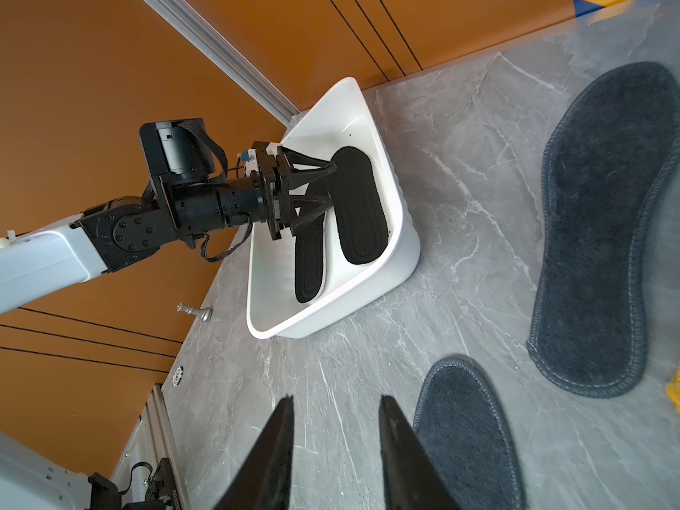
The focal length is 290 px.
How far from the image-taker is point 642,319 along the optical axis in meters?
0.192

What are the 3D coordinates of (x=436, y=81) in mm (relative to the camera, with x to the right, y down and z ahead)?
(141, -236, 416)

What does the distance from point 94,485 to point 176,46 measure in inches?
29.59

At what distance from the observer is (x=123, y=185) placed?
58.8 centimetres

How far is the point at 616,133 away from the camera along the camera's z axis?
24.1 cm

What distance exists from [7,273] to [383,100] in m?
0.518

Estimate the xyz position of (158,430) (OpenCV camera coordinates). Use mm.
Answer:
(-376, 338, 591)

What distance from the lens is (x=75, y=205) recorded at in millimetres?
547

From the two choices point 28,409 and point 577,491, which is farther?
point 28,409

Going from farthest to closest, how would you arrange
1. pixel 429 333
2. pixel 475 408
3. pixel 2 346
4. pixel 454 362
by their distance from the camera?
pixel 2 346 > pixel 429 333 > pixel 454 362 > pixel 475 408

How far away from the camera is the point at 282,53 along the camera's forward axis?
59.2cm

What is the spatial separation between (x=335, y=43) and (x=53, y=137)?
1.771 feet

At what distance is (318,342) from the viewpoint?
380 millimetres

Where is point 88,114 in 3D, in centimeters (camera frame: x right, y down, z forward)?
(-48.4, -25.2, 53.6)

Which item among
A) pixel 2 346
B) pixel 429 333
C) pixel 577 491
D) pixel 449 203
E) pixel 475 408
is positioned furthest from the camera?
pixel 2 346

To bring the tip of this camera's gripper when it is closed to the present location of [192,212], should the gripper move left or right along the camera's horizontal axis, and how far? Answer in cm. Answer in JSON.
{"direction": "left", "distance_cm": 17.1}

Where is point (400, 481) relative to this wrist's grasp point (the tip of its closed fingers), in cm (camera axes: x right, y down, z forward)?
(1.4, -0.1, -3.0)

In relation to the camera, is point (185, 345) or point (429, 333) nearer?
point (429, 333)

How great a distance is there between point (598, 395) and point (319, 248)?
0.327 m

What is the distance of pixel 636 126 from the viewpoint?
233mm

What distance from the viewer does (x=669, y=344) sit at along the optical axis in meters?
0.181

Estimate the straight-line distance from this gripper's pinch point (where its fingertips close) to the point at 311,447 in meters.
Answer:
0.279

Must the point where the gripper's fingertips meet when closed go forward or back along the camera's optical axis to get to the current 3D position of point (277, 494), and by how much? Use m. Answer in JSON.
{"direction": "back", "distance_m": 0.023}

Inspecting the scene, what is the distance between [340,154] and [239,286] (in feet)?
1.063

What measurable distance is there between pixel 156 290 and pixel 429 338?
63.2 cm

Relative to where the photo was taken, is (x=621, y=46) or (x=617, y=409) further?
(x=621, y=46)

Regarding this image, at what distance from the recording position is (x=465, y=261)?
0.942 feet
